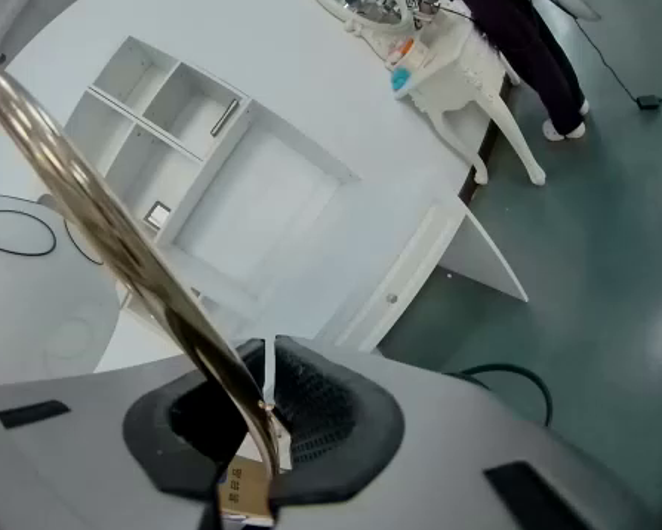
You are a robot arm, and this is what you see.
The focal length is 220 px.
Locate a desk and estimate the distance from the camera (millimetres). [291, 194], 983 mm
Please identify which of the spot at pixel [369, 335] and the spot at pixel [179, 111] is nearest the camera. The spot at pixel [369, 335].
